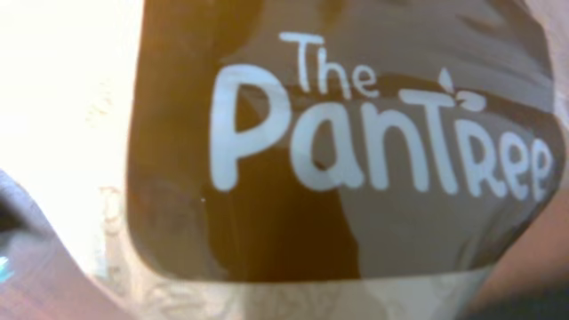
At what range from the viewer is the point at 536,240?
0.162 meters

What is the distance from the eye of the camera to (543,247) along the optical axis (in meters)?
0.165

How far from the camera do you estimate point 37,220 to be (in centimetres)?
12.6

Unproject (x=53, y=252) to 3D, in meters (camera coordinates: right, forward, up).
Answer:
(-0.112, 0.138, -0.044)

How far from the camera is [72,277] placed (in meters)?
0.148

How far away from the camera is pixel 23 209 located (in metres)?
0.123

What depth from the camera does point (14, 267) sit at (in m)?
0.141

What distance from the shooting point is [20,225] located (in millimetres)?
127

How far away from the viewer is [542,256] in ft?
0.554

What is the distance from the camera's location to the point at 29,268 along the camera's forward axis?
14.3cm
